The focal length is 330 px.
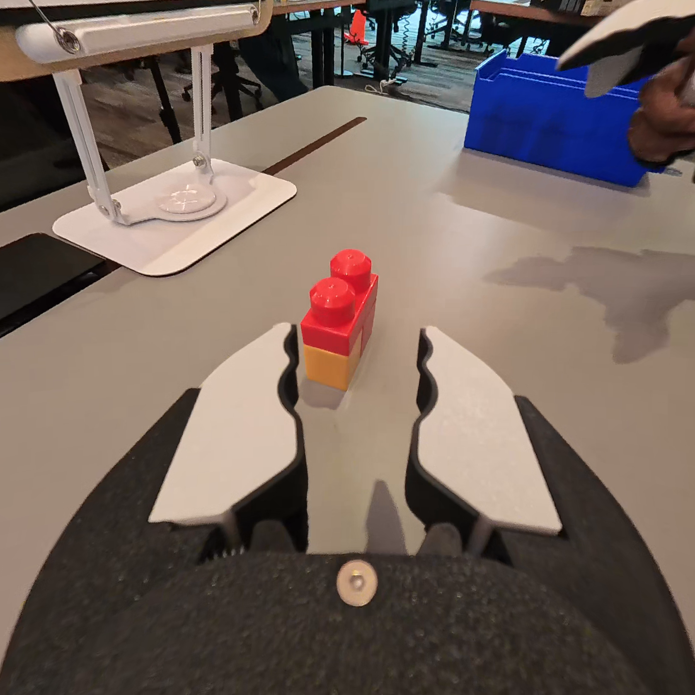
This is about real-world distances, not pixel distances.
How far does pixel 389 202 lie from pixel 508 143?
26.6 centimetres

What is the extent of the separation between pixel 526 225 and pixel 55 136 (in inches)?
41.97

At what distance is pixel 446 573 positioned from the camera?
0.05 metres

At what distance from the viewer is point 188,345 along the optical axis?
0.859 ft

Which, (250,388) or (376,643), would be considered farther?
(250,388)

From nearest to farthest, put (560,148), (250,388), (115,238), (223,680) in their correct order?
(223,680), (250,388), (115,238), (560,148)

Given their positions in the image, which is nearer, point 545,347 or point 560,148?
point 545,347

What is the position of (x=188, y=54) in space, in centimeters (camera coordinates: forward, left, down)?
(377.7, 171.9, -321.8)

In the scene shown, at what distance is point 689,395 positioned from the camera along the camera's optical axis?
24.5 centimetres

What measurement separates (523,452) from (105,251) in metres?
0.39

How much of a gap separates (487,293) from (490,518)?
29.0 centimetres

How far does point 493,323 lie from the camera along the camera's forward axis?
0.946 ft

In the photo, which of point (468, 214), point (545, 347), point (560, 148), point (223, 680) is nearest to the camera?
point (223, 680)

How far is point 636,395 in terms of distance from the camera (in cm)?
24.3

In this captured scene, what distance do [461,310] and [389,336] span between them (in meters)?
0.08

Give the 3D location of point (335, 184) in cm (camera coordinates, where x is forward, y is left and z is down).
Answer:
(44.9, 1.4, -21.8)

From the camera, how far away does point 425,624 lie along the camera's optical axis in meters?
0.04

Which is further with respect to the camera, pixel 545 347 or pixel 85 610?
pixel 545 347

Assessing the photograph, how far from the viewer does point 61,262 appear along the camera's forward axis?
320 mm

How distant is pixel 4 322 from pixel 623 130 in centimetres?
72.3

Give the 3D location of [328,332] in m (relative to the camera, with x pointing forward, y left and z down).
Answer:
(0.199, 0.011, -0.009)

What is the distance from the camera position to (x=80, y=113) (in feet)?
0.88

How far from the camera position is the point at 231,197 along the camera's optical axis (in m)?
0.41
